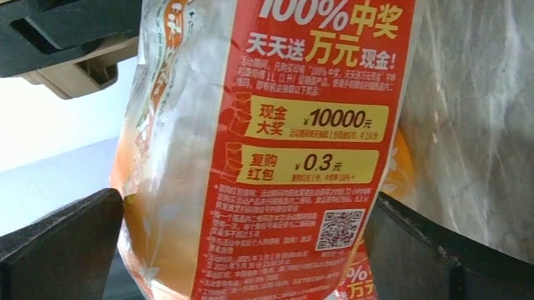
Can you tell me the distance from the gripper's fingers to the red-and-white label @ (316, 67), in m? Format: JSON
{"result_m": 0.063}
